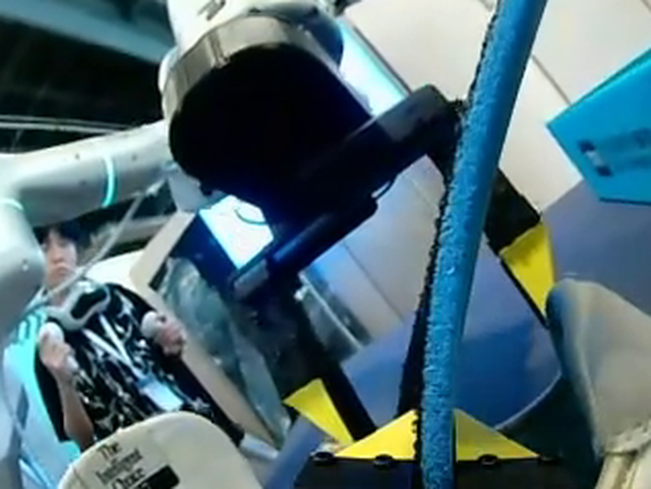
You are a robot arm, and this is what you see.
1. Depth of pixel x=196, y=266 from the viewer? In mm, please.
About 2528 millimeters
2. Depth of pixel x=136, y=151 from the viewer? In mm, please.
About 612 millimeters
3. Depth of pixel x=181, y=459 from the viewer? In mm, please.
About 140 millimeters
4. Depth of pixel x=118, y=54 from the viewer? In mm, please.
About 4356 millimeters
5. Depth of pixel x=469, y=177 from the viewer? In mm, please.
About 70 millimeters
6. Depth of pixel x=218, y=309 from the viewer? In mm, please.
About 2521 millimeters
